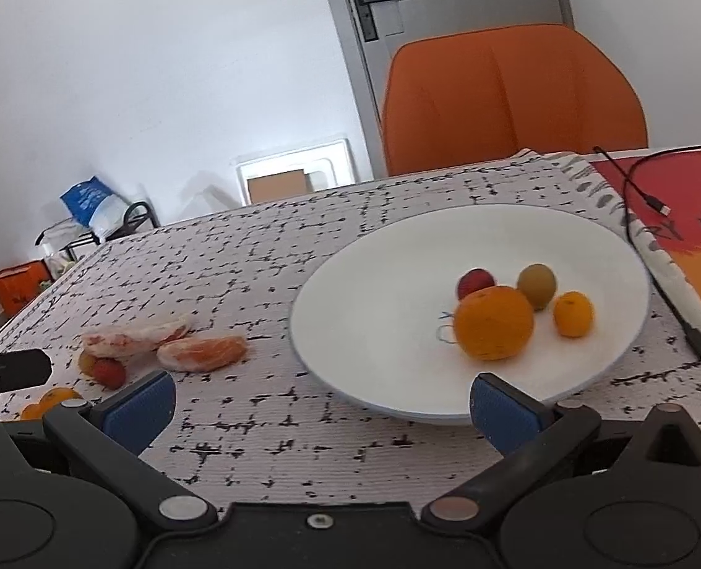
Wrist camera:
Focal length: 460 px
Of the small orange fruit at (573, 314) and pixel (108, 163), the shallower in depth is the small orange fruit at (573, 314).
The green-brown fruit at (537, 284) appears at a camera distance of 24.0 cm.
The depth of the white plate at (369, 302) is 28.6 cm.
